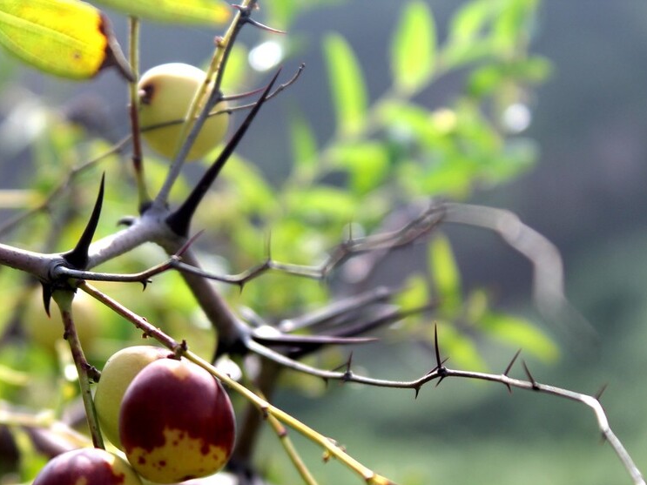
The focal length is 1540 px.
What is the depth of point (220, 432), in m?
0.22
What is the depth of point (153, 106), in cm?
26.5
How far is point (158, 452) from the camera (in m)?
0.21
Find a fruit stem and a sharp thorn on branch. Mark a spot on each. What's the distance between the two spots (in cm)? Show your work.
Fruit stem: pixel (134, 111), depth ≈ 24.8 cm
Sharp thorn on branch: pixel (214, 168), depth ≈ 22.7 cm
Gap in the image plane ≈ 1.7 cm
Depth gap = 24.8 - 22.7 = 2.1 cm
Distance = √(gap in the image plane² + depth gap²) = √(1.7² + 2.1²) = 2.7 cm
